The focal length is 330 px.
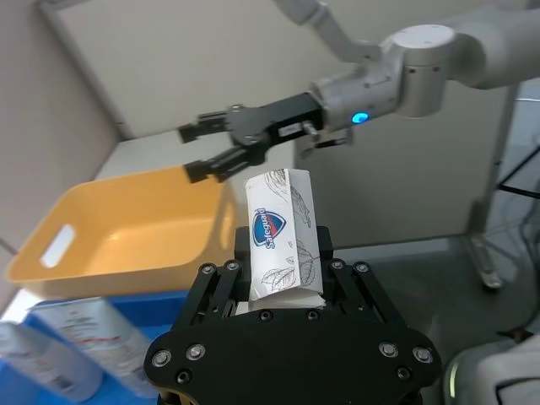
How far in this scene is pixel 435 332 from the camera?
1.21 meters

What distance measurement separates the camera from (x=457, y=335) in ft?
3.90

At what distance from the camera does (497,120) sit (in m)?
1.00

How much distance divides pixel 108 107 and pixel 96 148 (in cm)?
11.9

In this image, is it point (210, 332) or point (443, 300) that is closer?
point (210, 332)

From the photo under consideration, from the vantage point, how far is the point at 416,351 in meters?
0.11

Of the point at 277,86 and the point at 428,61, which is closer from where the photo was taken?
the point at 428,61

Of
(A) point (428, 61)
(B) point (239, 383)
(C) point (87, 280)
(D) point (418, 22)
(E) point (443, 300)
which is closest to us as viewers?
(B) point (239, 383)

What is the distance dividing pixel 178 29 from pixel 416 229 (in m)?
1.11

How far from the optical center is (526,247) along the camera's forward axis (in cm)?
141.5

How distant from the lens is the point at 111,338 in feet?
1.03

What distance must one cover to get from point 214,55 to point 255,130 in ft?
1.91

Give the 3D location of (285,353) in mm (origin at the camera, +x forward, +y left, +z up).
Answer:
(106, -5, -48)

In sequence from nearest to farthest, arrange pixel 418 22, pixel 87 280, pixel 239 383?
1. pixel 239 383
2. pixel 87 280
3. pixel 418 22

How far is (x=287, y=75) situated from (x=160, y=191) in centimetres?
48.0

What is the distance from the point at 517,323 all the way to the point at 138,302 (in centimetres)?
135.4

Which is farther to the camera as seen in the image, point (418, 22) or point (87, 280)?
point (418, 22)

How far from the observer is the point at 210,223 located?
593 mm

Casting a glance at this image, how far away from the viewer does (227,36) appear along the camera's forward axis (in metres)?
0.78

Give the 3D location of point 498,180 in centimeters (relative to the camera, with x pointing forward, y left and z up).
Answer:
(118.0, -82.1, 8.1)

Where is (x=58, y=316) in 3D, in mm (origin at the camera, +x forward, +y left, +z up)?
(290, 186, -101)

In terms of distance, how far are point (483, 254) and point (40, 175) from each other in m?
1.54

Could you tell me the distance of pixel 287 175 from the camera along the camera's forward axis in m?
0.16
